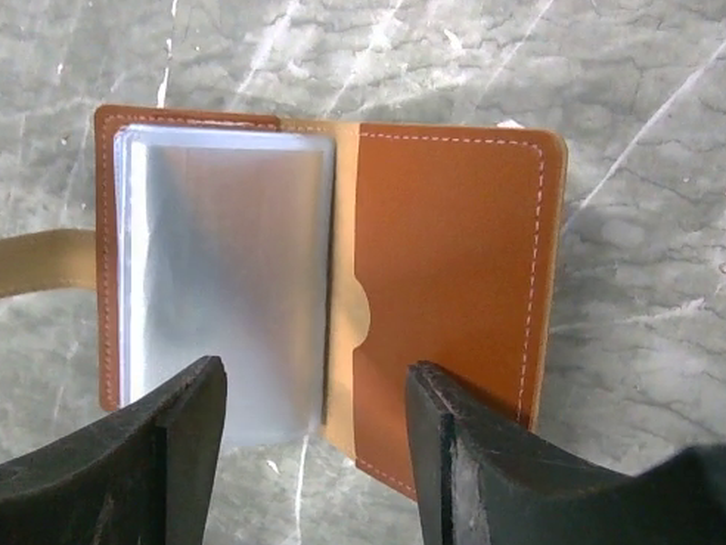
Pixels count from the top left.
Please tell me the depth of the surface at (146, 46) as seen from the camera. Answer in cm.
about 19.8 centimetres
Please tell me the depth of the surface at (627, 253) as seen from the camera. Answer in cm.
about 15.6 centimetres
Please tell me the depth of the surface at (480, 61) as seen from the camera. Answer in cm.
about 16.1 centimetres
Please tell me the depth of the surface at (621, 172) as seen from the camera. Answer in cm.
about 15.3 centimetres
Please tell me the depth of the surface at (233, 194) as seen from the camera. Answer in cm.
about 16.0 centimetres
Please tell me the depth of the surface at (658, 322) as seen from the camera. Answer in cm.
about 15.7 centimetres
